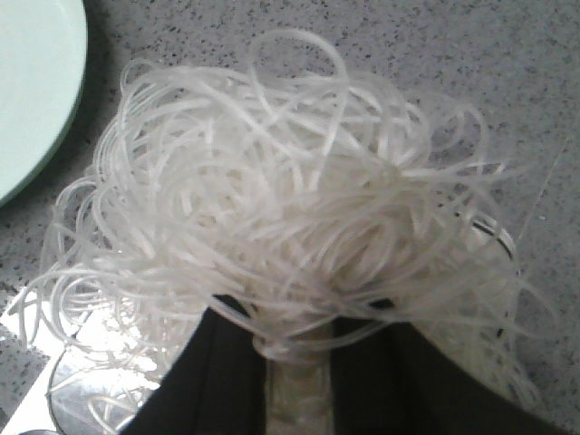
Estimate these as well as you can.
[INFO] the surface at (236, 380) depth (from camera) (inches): 3.1
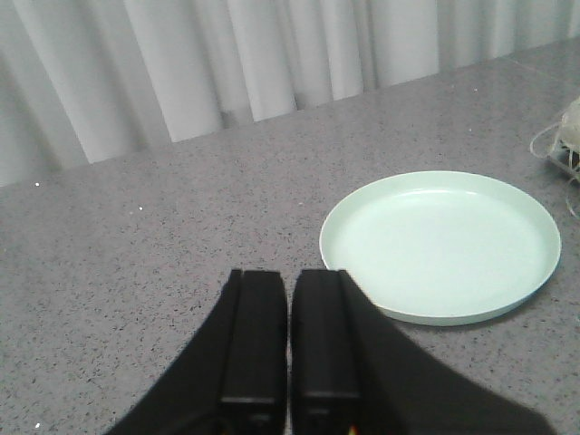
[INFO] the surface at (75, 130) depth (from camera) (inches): 25.9
